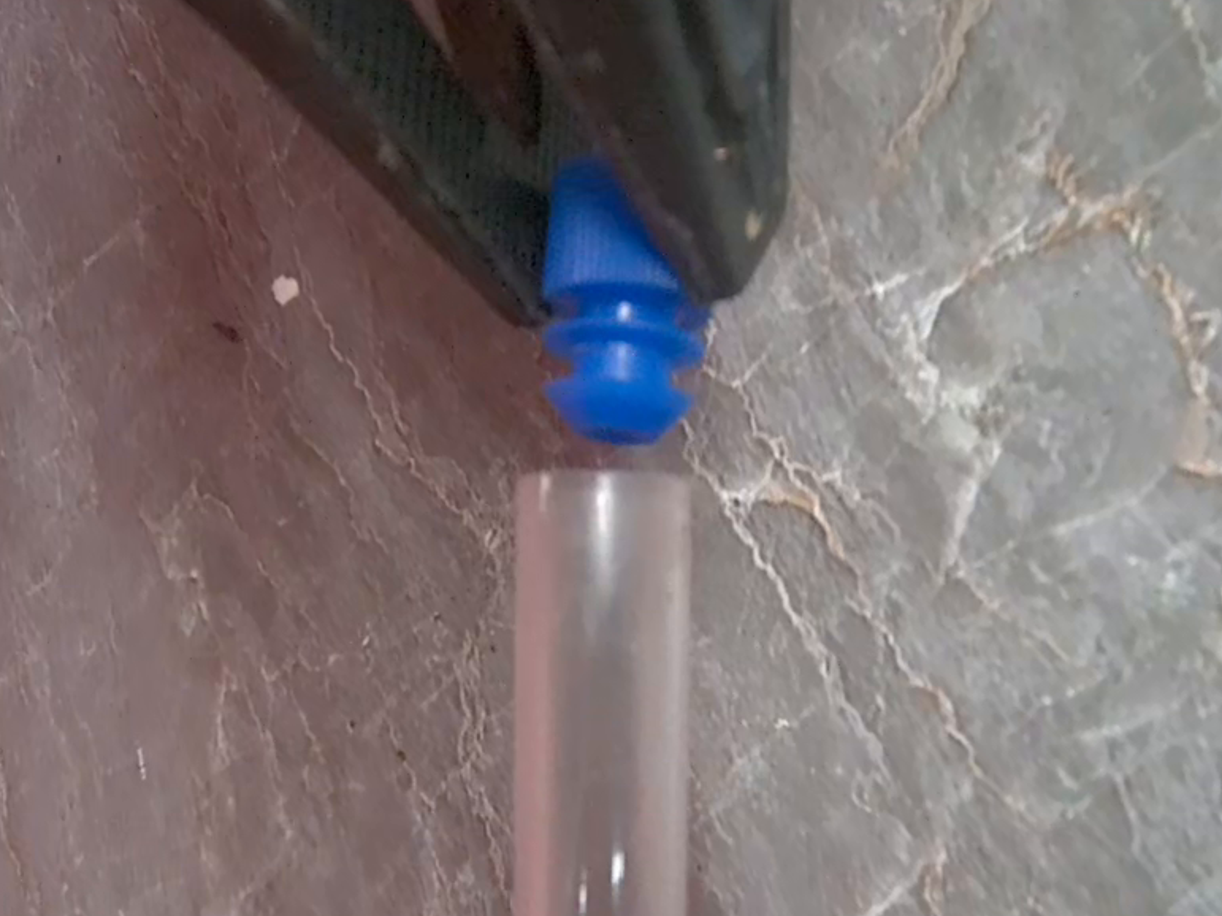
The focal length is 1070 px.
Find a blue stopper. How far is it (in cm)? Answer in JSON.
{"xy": [628, 330], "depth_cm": 9.5}
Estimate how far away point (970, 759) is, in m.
0.133
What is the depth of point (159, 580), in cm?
22.9
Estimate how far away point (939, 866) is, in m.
0.135
